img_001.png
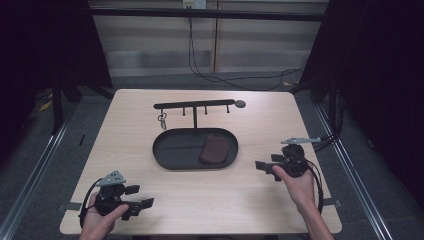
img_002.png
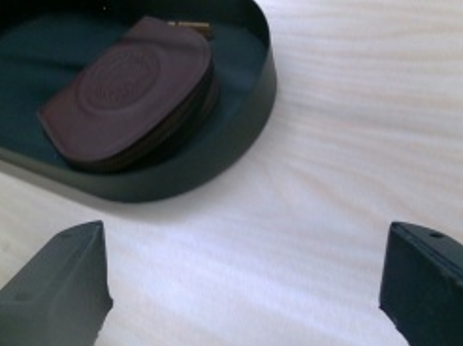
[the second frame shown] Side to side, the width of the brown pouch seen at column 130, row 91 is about 10.6 centimetres.
